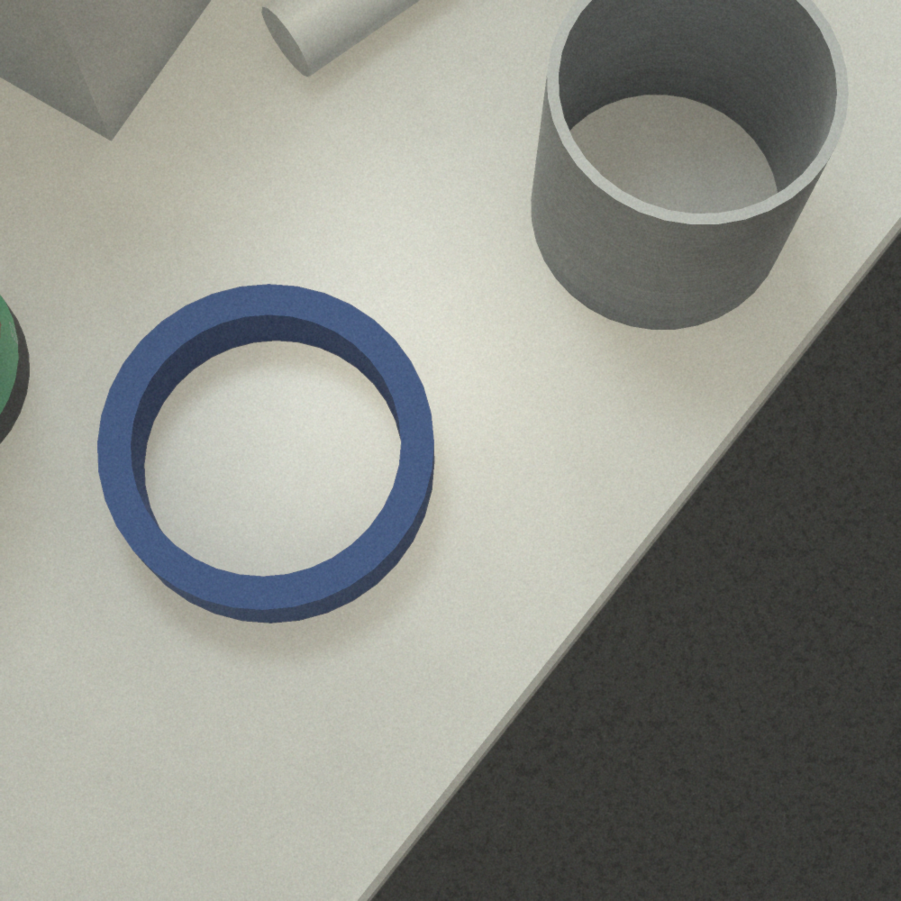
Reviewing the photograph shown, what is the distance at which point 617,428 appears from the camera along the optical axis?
0.52 m

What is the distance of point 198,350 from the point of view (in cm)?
50.9

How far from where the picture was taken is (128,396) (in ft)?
1.62

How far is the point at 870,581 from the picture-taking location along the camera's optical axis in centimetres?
120.6

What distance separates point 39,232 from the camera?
53.0 centimetres

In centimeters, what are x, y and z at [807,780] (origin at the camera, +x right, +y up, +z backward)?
(24.0, -22.2, -117.1)

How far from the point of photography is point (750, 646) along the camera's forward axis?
3.917 ft

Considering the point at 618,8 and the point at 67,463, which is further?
the point at 67,463

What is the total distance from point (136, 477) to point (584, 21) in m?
0.18

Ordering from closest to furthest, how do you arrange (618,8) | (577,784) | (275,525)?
(618,8) < (275,525) < (577,784)

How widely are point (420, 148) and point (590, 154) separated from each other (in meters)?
0.05

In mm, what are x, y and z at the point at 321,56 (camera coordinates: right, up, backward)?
(-39, 120, -528)

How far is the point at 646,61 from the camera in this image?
51.6 cm

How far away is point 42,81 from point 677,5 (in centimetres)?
19.0

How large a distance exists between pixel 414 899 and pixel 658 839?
0.17 metres

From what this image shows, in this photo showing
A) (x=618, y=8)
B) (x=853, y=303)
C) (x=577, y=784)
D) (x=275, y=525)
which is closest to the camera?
(x=618, y=8)

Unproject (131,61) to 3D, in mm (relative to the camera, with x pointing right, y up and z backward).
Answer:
(-95, 116, -520)

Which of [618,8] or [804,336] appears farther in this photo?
[804,336]

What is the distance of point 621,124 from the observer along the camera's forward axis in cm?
53.6

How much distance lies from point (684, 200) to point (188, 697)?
0.21 m

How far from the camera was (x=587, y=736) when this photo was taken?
46.37 inches

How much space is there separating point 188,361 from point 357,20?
0.381ft

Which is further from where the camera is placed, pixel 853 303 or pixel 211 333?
pixel 853 303
